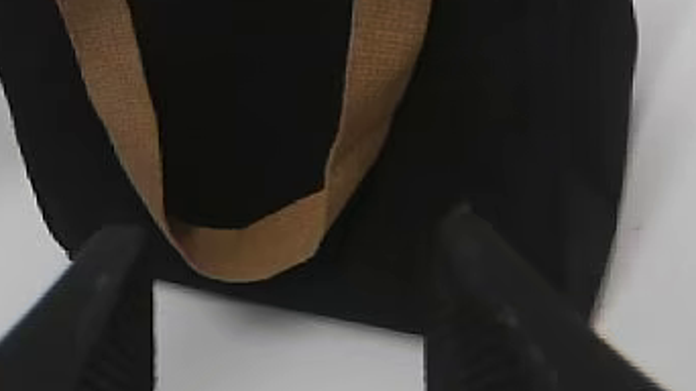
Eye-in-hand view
<question>quick check: the bag at 501,51 left or right of the tool tip</question>
<answer>right</answer>
<question>How far forward of the tool tip is the bag at 501,51, along the tool axis?</question>
<answer>21.9 cm</answer>
